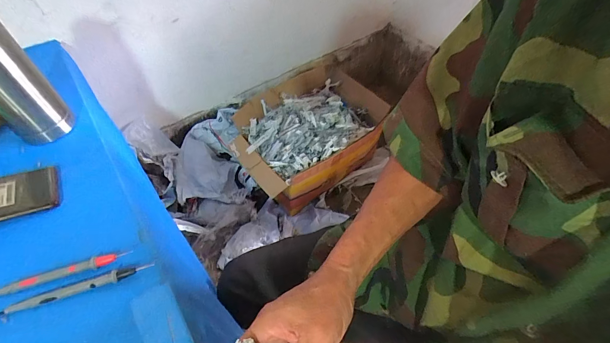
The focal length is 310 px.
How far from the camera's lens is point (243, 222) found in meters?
1.070

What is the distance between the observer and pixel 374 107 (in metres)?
1.116

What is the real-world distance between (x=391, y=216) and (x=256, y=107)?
80.0cm

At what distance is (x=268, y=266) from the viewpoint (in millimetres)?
518

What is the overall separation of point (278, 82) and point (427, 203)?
34.23 inches

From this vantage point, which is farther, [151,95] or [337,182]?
[337,182]

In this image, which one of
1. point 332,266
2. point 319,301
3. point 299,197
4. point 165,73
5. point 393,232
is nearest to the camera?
point 319,301

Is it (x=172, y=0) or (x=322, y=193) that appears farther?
(x=322, y=193)

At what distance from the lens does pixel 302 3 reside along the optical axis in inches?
46.81

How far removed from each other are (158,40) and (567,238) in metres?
0.910

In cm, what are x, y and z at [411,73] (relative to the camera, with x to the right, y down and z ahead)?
(46.5, -42.5, 134.1)

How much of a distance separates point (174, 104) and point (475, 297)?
958 millimetres

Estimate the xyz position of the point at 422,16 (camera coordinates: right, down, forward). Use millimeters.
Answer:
(437, -574, 1142)

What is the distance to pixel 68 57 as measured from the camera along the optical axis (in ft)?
2.176

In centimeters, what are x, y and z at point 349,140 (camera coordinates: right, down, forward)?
(14.6, -10.2, 101.5)

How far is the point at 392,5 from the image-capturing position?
4.089ft

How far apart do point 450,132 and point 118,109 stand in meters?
0.905

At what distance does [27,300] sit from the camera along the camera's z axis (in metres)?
0.327

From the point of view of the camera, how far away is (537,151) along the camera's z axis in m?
0.206

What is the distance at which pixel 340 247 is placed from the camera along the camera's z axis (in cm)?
32.5

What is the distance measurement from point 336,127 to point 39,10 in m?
0.797

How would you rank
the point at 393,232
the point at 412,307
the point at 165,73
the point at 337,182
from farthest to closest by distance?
the point at 337,182, the point at 165,73, the point at 412,307, the point at 393,232

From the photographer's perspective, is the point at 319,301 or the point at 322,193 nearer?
the point at 319,301
